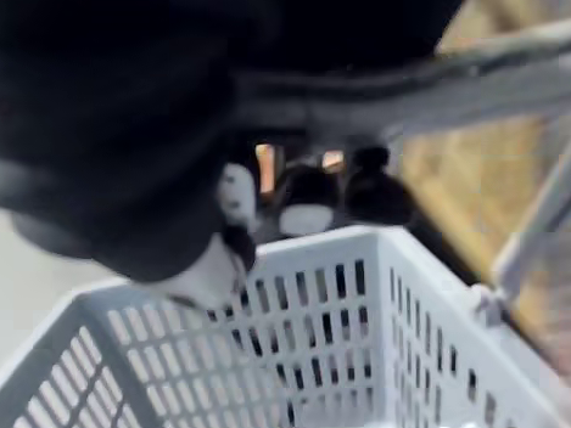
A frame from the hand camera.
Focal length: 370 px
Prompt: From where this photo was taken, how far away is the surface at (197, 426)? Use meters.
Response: 0.34 m, roughly.

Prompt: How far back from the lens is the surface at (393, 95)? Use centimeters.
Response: The camera is 7 cm from the surface at (393, 95).

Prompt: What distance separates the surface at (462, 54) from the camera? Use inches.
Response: Looks like 3 in.

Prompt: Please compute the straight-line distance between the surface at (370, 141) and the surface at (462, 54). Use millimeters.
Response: Approximately 21 mm.

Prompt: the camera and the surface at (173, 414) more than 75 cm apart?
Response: no

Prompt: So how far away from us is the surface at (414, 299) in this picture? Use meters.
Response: Around 0.23 m.

